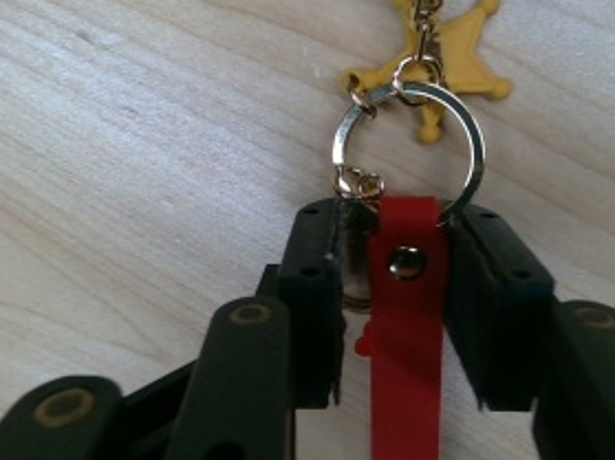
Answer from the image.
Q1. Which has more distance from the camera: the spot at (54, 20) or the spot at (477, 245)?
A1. The spot at (54, 20) is more distant.

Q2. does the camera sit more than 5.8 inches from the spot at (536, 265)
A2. No.

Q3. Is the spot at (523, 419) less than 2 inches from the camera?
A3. No.

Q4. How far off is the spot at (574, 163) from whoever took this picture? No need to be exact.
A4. I'd say 4 inches.

